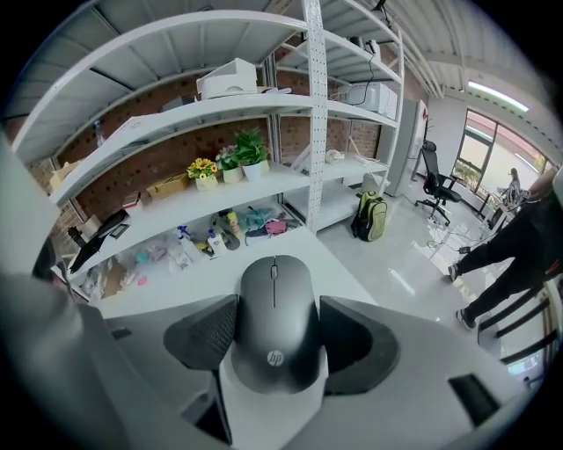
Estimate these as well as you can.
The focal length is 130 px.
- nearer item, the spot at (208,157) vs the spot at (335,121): the spot at (208,157)
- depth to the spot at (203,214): 61 centimeters
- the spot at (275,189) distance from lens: 70 centimeters
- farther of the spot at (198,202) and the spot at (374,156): the spot at (374,156)
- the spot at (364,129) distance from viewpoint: 140 centimeters
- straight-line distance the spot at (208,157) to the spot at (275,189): 74 centimeters
